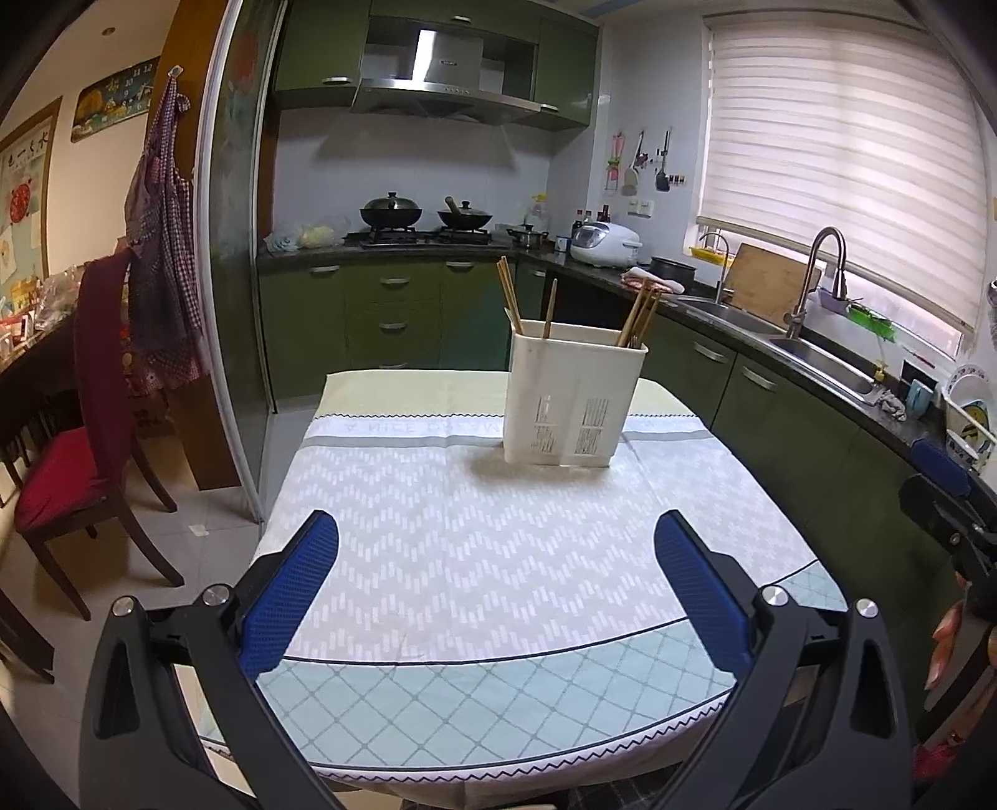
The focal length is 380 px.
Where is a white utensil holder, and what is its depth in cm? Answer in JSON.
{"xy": [569, 395], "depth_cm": 40.4}
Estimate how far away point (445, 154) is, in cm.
193.3
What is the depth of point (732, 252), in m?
1.359
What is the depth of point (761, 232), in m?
1.200
